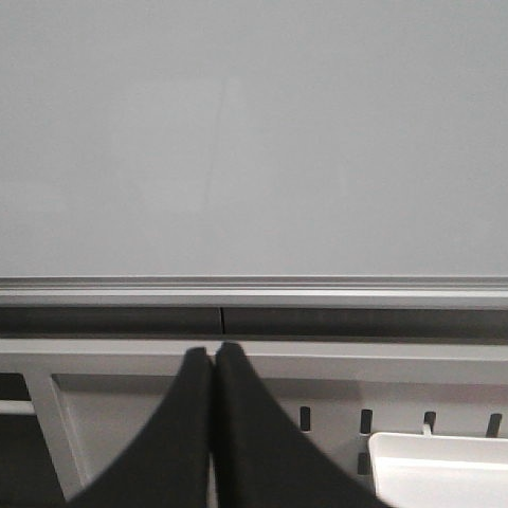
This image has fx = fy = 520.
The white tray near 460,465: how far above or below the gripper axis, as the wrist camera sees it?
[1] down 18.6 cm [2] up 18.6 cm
[1]
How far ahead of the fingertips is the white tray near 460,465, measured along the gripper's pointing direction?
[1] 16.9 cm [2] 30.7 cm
[1]
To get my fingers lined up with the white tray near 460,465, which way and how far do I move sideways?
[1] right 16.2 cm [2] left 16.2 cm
[1]
